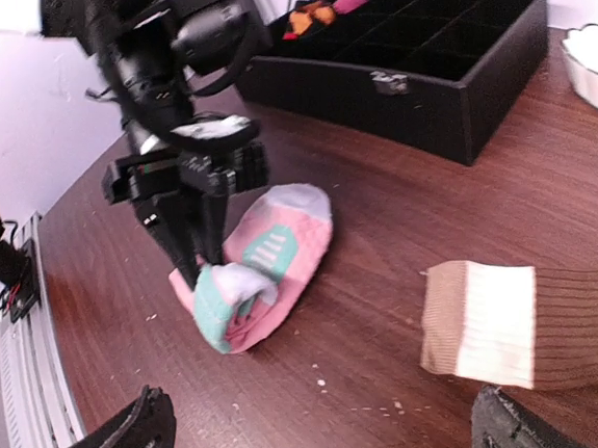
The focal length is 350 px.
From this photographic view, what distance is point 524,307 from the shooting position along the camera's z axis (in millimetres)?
174

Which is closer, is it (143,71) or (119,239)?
(143,71)

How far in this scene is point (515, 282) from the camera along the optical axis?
7.29 inches

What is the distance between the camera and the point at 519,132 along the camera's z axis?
25.9cm

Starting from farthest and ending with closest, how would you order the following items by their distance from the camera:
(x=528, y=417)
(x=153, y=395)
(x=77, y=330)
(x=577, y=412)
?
(x=77, y=330) → (x=577, y=412) → (x=153, y=395) → (x=528, y=417)

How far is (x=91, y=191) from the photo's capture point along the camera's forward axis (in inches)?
20.93

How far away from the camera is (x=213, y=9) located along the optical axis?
200 millimetres

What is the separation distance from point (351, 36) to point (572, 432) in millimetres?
465

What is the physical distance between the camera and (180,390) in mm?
234

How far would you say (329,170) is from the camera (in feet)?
1.048

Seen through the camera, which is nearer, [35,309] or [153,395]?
[153,395]

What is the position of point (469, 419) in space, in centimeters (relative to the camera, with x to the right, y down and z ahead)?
(9.0, 10.5, 15.3)

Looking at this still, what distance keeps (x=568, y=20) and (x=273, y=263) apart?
1.670 ft

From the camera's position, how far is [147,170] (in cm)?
21.2

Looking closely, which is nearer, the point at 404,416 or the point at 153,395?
the point at 153,395

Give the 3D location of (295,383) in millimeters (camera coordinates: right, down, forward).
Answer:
(-3, 100, 208)

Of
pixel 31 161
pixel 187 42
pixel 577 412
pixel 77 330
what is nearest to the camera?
pixel 577 412

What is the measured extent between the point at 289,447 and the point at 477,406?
13.8 centimetres

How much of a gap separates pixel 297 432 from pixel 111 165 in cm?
20.2

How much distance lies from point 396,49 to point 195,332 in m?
0.324

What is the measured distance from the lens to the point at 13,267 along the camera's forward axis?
0.414 meters

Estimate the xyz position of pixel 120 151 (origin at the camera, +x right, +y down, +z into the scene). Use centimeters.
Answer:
(-33.1, -13.4, 58.7)

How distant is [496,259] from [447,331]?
63 mm
